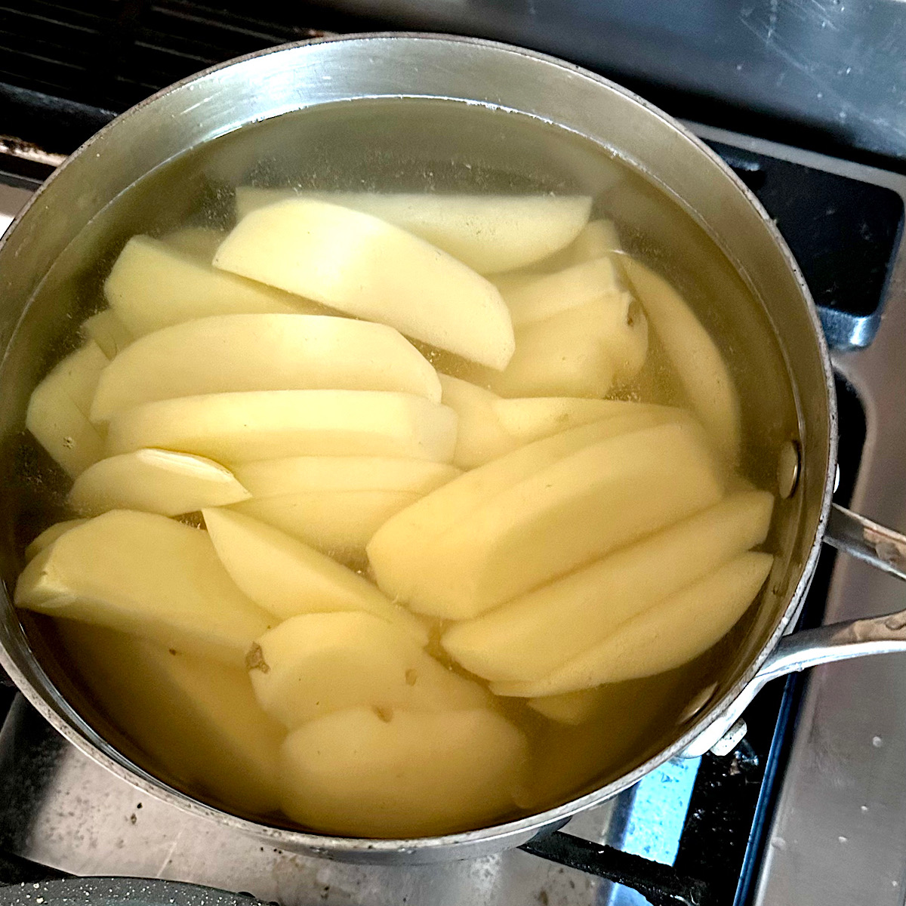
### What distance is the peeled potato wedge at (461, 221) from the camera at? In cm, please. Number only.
35.9

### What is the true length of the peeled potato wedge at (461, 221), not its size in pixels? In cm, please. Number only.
9.2

